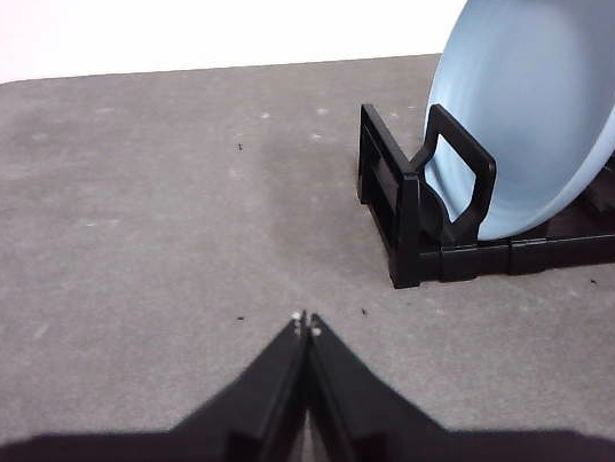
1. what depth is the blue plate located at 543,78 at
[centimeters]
32.7 centimeters.
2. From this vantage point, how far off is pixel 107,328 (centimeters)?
I'd say 30.2 centimeters.
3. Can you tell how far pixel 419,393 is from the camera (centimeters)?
It's about 25.8 centimeters away.
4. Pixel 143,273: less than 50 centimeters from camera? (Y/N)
Y
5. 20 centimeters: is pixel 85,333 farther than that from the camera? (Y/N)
Y
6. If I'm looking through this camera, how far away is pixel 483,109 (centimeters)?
Roughly 37.9 centimeters.
